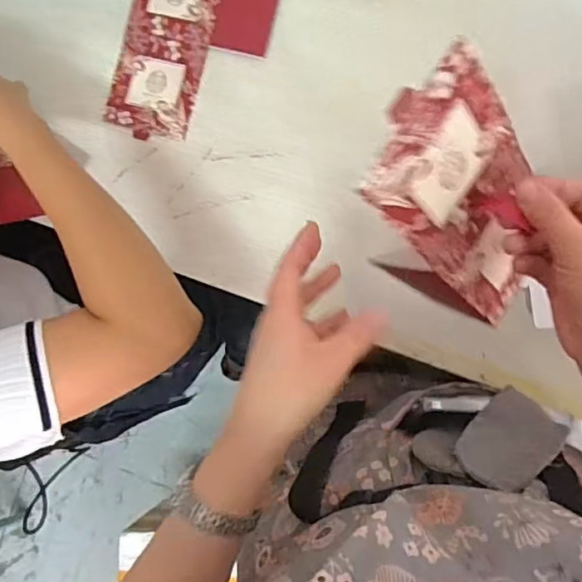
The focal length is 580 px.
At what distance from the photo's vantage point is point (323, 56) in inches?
25.20

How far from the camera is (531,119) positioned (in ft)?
1.892

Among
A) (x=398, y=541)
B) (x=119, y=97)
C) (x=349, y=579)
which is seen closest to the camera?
(x=349, y=579)

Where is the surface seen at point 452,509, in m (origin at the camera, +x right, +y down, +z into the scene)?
(0.095, 0.128, 0.329)

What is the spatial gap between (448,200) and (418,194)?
0.104 feet

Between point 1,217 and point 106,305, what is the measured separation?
8.51 inches

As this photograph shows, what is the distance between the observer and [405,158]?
1.025ft

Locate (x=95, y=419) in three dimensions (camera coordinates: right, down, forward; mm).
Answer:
(-270, 179, 824)

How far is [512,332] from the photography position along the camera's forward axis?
0.576 m

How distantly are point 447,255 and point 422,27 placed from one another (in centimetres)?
34.1

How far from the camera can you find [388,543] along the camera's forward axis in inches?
10.94

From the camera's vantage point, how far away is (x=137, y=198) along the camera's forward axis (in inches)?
25.89

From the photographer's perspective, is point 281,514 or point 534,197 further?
point 281,514

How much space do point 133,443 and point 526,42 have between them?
135.6cm

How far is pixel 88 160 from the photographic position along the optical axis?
68.7 centimetres

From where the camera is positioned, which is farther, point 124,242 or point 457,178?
point 124,242

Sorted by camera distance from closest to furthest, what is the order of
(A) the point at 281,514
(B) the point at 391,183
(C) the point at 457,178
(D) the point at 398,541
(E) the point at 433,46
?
(D) the point at 398,541, (B) the point at 391,183, (C) the point at 457,178, (A) the point at 281,514, (E) the point at 433,46

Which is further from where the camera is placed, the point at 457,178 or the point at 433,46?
the point at 433,46

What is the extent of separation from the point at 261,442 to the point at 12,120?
33.4cm

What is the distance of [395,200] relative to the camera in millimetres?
319

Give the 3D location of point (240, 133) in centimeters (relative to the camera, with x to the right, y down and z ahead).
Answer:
(-5.5, -17.4, 65.6)

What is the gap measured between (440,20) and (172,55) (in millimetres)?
296

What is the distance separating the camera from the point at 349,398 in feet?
2.311
